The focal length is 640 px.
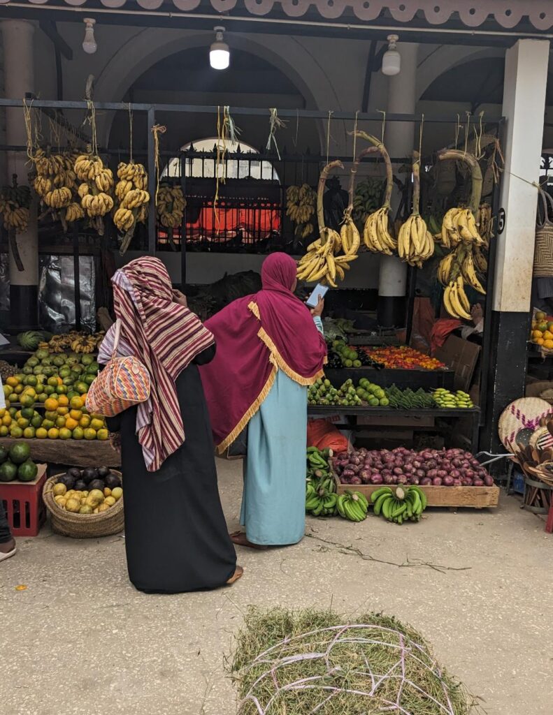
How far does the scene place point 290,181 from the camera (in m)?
14.2

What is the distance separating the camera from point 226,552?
3.57 m

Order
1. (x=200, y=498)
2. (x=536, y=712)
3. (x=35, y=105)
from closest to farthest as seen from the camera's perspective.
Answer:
(x=536, y=712) < (x=200, y=498) < (x=35, y=105)

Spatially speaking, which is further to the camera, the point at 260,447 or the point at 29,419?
the point at 29,419

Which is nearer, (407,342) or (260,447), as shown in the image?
(260,447)

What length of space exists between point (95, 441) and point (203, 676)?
97.7 inches

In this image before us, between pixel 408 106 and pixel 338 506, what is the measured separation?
6.50m

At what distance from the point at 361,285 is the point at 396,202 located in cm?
304

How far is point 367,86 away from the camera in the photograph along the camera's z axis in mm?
9688

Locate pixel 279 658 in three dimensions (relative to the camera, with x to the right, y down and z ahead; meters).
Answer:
(0.01, 0.78, 1.67)

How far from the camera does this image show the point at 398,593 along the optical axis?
11.8 ft

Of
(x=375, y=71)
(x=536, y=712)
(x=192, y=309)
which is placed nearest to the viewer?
(x=536, y=712)

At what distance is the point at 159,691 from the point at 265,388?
1792 mm

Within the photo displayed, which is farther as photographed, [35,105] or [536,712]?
[35,105]

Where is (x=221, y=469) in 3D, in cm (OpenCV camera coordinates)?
(-49, 100, 575)

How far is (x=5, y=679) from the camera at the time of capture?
2758 mm

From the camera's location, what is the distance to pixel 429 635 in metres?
3.18

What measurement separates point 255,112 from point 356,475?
294 cm

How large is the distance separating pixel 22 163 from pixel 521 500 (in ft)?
24.9

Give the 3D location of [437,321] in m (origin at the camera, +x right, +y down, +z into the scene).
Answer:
(1.93, -0.43, 7.70)

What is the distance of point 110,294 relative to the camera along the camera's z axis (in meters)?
10.5

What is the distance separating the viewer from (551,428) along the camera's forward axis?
4.78 metres

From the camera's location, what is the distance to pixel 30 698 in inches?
104
